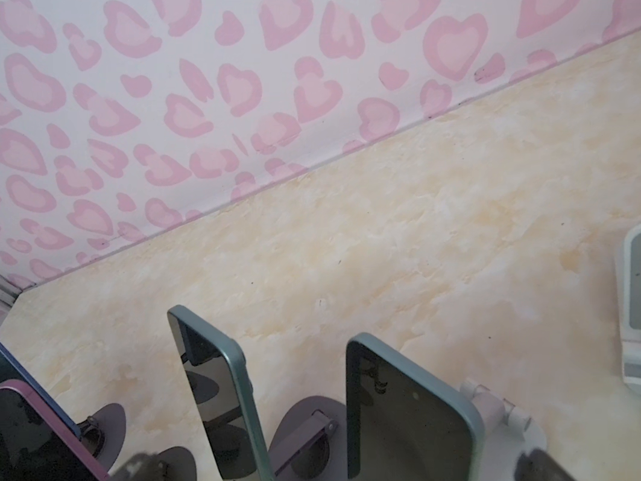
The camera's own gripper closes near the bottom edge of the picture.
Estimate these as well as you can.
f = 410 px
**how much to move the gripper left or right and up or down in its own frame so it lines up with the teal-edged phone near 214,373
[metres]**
0.062 m to the left; 0.068 m down.

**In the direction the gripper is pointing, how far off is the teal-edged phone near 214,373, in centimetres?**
About 10.3 cm.

